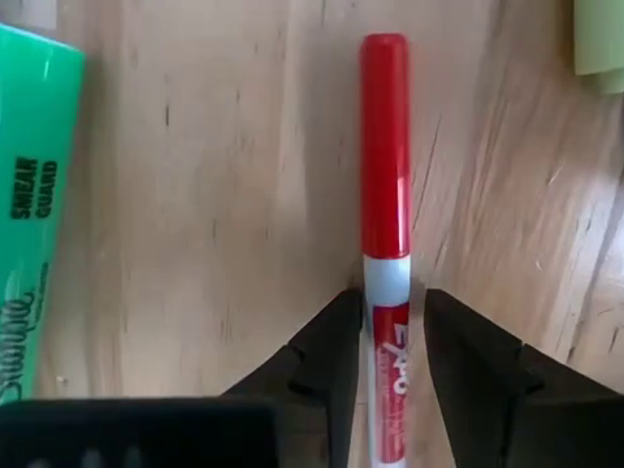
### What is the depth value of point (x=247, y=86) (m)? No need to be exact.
It's 0.09 m away.

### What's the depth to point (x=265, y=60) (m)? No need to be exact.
Somewhere near 0.09 m.

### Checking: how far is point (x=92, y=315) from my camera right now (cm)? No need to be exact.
That's 10 cm.

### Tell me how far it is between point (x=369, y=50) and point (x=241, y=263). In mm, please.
roughly 54 mm

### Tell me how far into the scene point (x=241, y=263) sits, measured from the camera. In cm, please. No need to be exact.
Approximately 10 cm.

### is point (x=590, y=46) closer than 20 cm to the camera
Yep.

